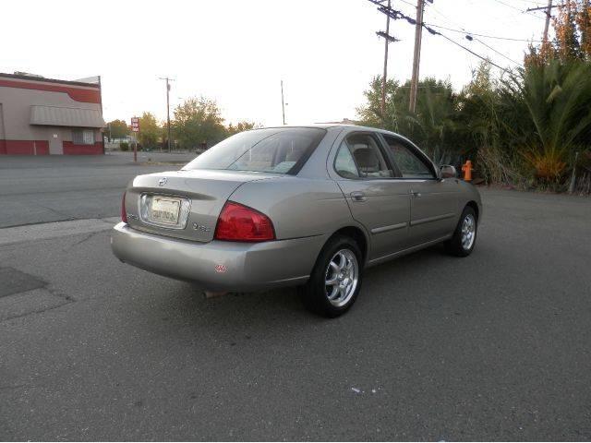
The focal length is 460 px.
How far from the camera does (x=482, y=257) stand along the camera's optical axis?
580 cm

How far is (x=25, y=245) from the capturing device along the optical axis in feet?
19.5

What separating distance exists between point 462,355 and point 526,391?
1.61 feet

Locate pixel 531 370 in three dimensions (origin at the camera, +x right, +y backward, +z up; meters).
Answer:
(1.51, -2.92, -0.95)

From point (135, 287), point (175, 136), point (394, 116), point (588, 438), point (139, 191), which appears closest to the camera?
point (588, 438)

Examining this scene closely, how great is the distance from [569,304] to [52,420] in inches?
163

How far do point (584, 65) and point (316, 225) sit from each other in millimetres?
12492

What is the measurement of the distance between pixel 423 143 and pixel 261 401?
1519cm

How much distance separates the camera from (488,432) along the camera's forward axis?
2.31 metres

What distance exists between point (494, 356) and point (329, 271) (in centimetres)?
131

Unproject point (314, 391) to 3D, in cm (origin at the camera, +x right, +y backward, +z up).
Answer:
(11, -266, -99)

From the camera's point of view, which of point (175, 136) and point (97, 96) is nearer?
point (97, 96)

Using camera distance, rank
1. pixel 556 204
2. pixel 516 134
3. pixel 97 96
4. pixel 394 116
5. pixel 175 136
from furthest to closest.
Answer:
pixel 175 136 → pixel 97 96 → pixel 394 116 → pixel 516 134 → pixel 556 204

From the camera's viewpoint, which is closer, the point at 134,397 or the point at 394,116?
the point at 134,397

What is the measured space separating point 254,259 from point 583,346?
7.94 feet

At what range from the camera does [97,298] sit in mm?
4090

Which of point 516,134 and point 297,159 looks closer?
point 297,159

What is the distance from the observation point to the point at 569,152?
1315cm

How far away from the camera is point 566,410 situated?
2490 mm

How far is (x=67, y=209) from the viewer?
9.10m

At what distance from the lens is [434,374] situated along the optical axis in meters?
2.87

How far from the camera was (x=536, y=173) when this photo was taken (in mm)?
13945

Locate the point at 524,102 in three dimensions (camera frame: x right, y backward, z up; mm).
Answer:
(6884, -13711, 3560)
